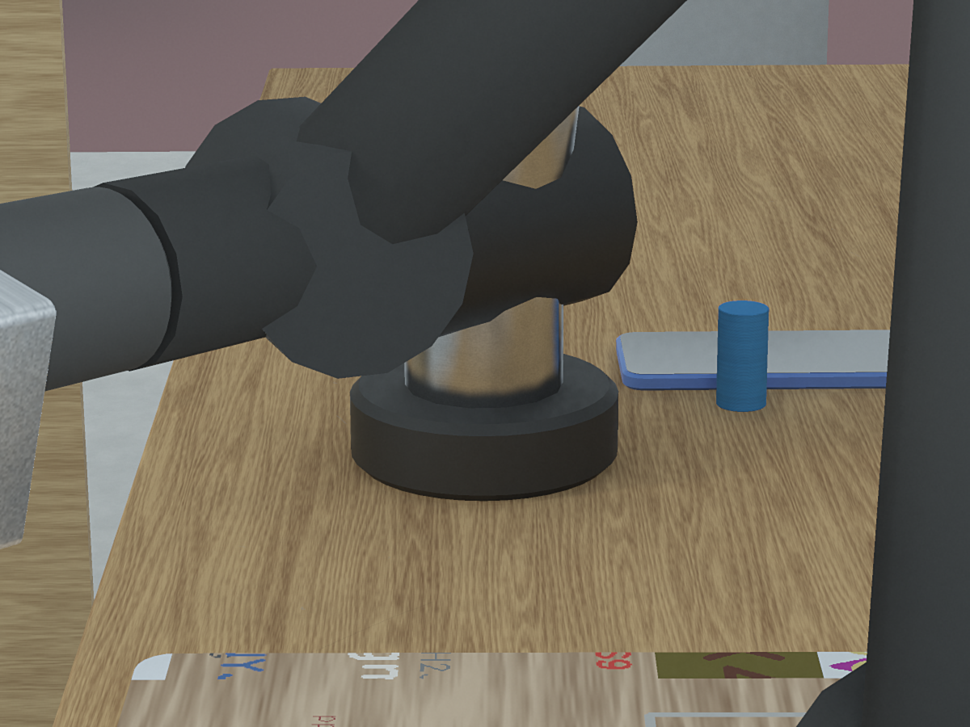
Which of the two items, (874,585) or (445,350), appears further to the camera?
(445,350)

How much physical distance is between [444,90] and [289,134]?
0.057 m

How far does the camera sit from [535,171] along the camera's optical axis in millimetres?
1145

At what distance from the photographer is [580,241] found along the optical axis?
116.5cm

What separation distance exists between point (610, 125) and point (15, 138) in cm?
39.9

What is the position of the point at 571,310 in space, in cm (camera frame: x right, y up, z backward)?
(4.6, 2.8, -143.6)

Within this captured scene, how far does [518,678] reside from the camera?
992 millimetres

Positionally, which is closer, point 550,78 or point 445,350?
point 550,78

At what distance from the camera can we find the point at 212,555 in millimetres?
1110

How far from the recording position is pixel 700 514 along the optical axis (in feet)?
3.779

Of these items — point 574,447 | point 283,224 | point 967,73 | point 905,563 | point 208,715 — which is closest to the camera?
point 967,73

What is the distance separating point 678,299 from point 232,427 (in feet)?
0.988

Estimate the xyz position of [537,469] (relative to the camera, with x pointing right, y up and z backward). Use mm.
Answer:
(22, -46, -1164)

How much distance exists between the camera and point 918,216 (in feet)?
1.936

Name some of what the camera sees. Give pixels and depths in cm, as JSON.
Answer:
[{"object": "phone", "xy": [785, 361], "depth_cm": 132.4}]

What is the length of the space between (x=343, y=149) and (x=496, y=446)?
506 mm

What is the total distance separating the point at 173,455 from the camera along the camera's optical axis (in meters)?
1.224

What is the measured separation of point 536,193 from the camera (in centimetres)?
114.8
